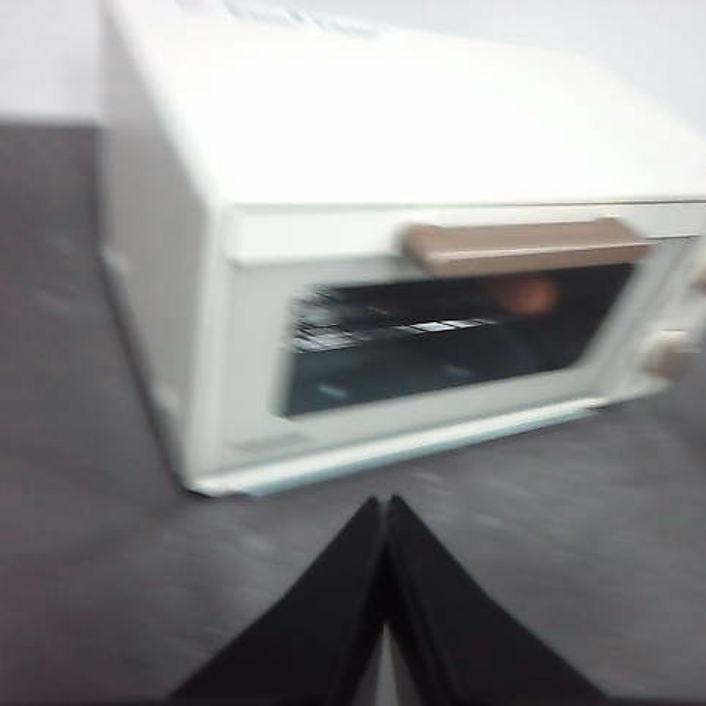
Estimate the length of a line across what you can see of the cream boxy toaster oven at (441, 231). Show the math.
Real size ~ 27.9 cm
Endpoints: (441, 36), (441, 447)
Size in pixels = 447 - 36 = 411 px
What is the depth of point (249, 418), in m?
0.336
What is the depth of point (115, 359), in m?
0.445
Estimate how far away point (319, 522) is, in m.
0.394
